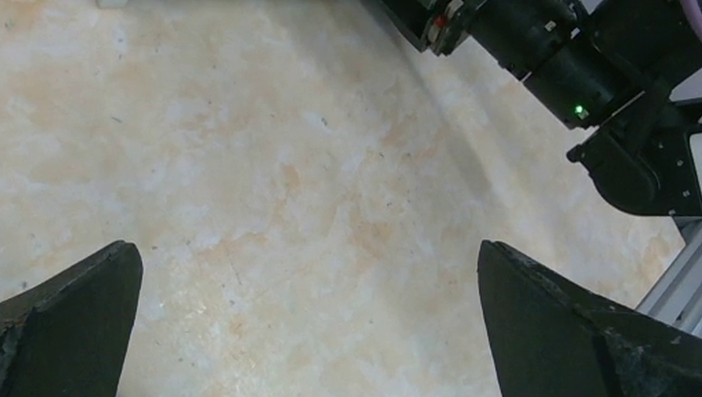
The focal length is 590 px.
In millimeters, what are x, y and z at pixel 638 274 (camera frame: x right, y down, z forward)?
(296, 78, 636)

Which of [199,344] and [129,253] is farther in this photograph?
[199,344]

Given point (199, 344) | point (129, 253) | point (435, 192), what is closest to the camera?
point (129, 253)

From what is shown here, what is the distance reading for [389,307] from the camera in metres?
0.448

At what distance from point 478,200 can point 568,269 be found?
12.2cm

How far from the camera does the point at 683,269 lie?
0.683m

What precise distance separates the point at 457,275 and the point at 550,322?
0.392m

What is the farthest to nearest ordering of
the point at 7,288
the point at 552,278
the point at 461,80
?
1. the point at 461,80
2. the point at 7,288
3. the point at 552,278

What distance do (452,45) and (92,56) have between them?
0.252 meters

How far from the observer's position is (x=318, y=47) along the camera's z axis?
47.1 cm

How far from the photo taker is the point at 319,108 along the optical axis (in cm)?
45.7

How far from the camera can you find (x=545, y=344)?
0.111m

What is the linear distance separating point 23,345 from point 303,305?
0.327m

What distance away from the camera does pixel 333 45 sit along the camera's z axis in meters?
0.481

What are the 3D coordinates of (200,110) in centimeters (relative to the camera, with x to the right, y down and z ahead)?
(-10.4, -6.1, 40.0)

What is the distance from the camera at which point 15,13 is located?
34.4 cm

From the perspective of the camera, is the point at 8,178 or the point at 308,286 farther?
the point at 308,286

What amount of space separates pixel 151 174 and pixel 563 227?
0.398m

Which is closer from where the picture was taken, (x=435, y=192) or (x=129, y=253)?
(x=129, y=253)

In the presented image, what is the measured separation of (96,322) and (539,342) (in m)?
0.086

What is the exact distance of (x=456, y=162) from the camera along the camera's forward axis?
52.7cm

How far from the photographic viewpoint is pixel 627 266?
629 mm

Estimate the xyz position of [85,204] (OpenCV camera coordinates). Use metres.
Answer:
(-0.159, 0.004, 0.342)
